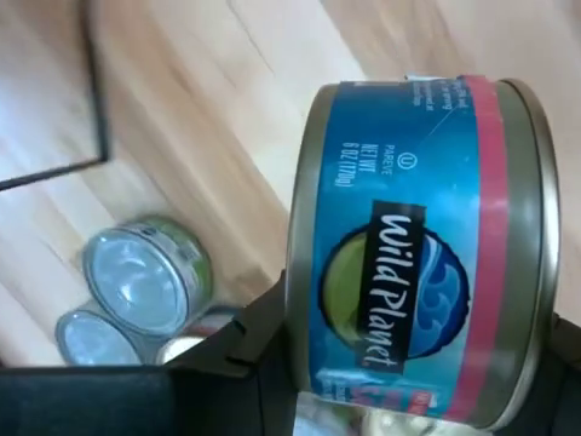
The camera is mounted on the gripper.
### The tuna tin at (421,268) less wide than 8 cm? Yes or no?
Yes

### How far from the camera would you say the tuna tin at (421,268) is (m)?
0.065 m

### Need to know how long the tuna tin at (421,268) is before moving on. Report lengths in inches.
2.6 in

